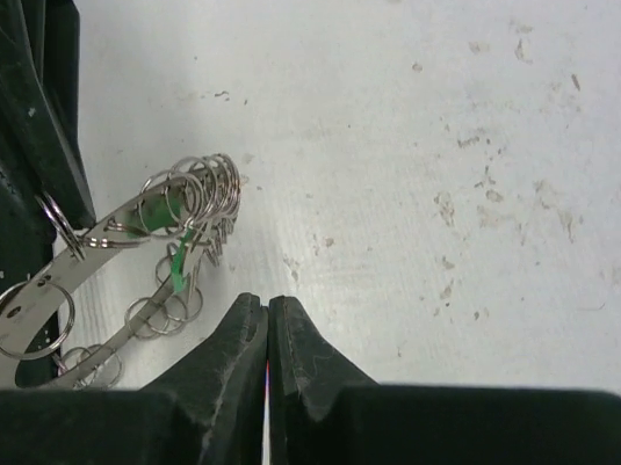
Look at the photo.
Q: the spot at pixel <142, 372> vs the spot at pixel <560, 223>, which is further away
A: the spot at pixel <560, 223>
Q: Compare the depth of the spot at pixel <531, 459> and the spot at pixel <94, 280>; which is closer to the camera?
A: the spot at pixel <531, 459>
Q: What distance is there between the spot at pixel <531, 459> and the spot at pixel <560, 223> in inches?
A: 12.3 in
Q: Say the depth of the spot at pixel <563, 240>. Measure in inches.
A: 12.2 in
